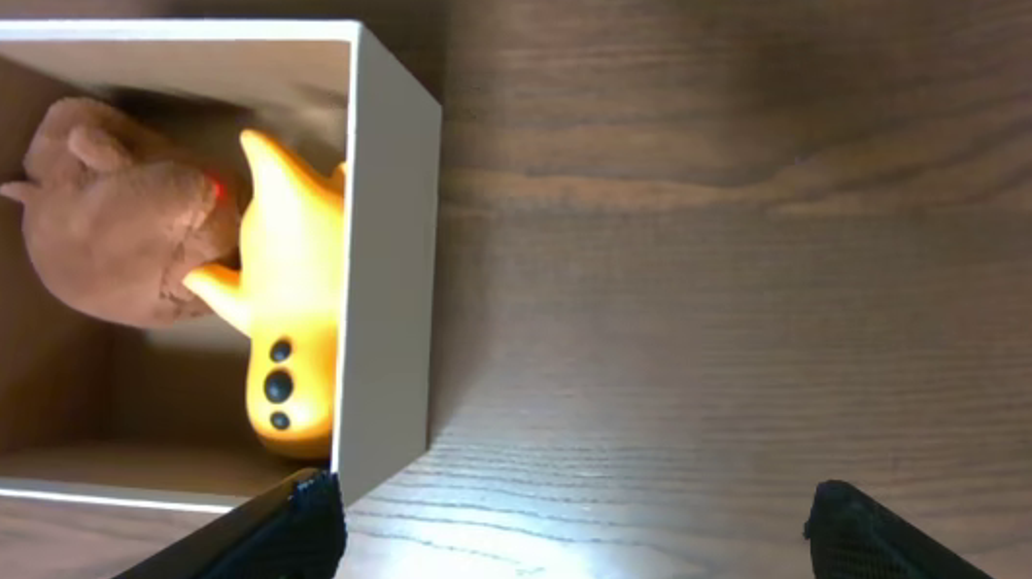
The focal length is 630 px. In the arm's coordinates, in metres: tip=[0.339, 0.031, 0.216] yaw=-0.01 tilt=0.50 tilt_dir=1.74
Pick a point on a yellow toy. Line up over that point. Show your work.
Yellow toy: pixel (276, 298)
Going straight down, the gripper lands at: (617, 390)
Gap right in the picture ≈ -0.146 m
Gap up in the picture ≈ 0.044 m
Picture right, in the arm's axes = (cos(yaw), sin(yaw)) = (cos(-0.01), sin(-0.01)) = (1.000, -0.010)
Picture up, in the arm's axes = (-sin(yaw), cos(yaw)) = (0.010, 1.000)
Move = gap right × picture right + gap up × picture up = -0.146 × (1.000, -0.010) + 0.044 × (0.010, 1.000) = (-0.146, 0.045) m
Goal = tip + move = (0.339, 0.031) + (-0.146, 0.045) = (0.193, 0.076) m
Length of the move = √((-0.146)² + 0.045²) = 0.153 m
Lined up already (within 0.02 m)? 0.153 ≥ 0.02, so no
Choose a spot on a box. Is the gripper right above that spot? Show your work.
Box: pixel (100, 405)
Going straight down, the gripper lands at: (617, 390)
Gap right in the picture ≈ -0.281 m
Gap up in the picture ≈ -0.013 m
Picture right, in the arm's axes = (cos(yaw), sin(yaw)) = (cos(-0.01), sin(-0.01)) = (1.000, -0.010)
Picture up, in the arm's axes = (-sin(yaw), cos(yaw)) = (0.010, 1.000)
Move = gap right × picture right + gap up × picture up = -0.281 × (1.000, -0.010) + (-0.013) × (0.010, 1.000) = (-0.281, -0.010) m
Goal = tip + move = (0.339, 0.031) + (-0.281, -0.010) = (0.058, 0.021) m
Length of the move = √((-0.281)² + (-0.010)²) = 0.281 m
Lined up (within 0.02 m)? 0.281 ≥ 0.02, so no
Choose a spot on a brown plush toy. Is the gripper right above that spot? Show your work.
Brown plush toy: pixel (131, 210)
Going straight down, the gripper lands at: (617, 390)
Gap right in the picture ≈ -0.200 m
Gap up in the picture ≈ 0.078 m
Picture right, in the arm's axes = (cos(yaw), sin(yaw)) = (cos(-0.01), sin(-0.01)) = (1.000, -0.010)
Picture up, in the arm's axes = (-sin(yaw), cos(yaw)) = (0.010, 1.000)
Move = gap right × picture right + gap up × picture up = -0.200 × (1.000, -0.010) + 0.078 × (0.010, 1.000) = (-0.199, 0.080) m
Goal = tip + move = (0.339, 0.031) + (-0.199, 0.080) = (0.140, 0.111) m
Length of the move = √((-0.199)² + 0.080²) = 0.214 m
Lined up (within 0.02 m)? 0.214 ≥ 0.02, so no
